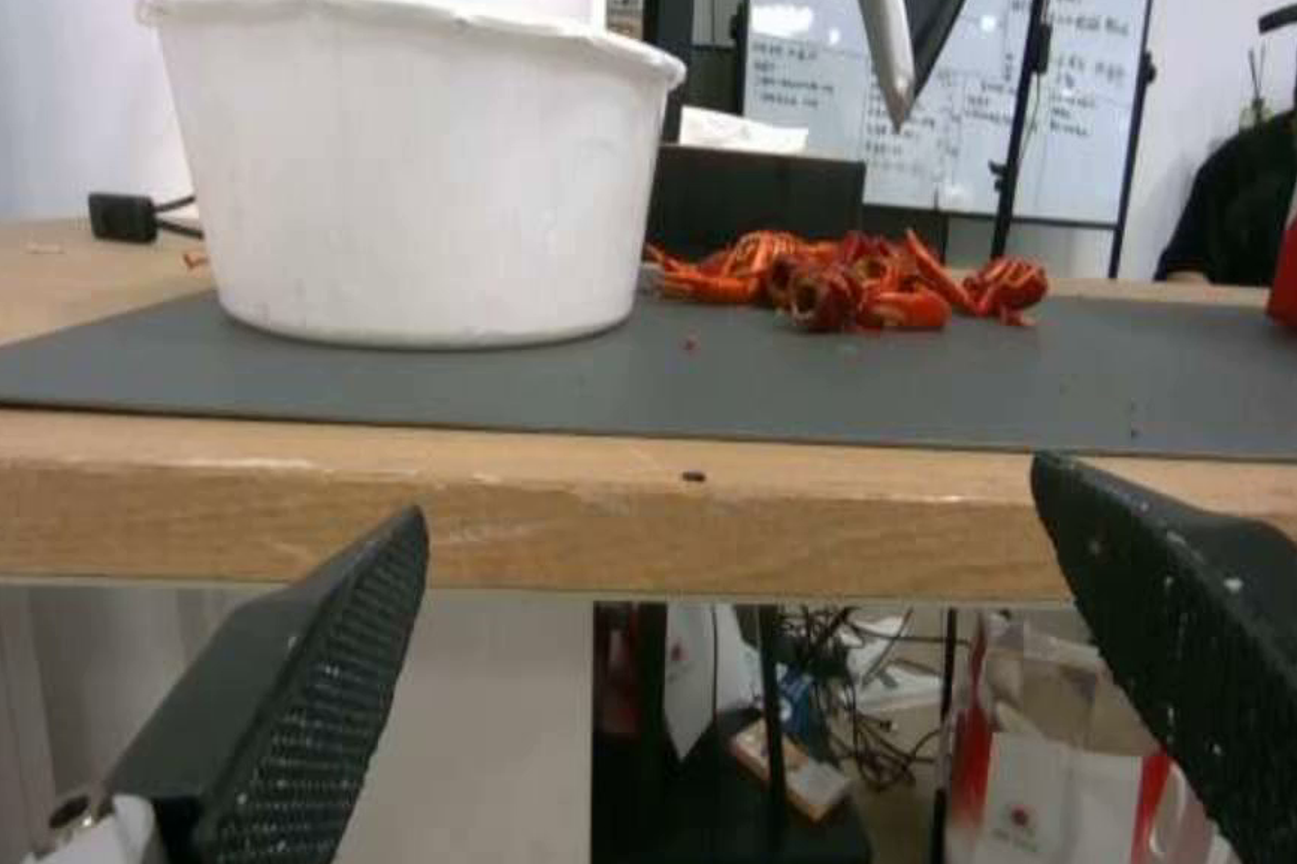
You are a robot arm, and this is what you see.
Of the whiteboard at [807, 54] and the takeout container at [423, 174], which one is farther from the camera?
the whiteboard

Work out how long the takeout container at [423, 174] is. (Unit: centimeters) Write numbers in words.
eighteen centimetres

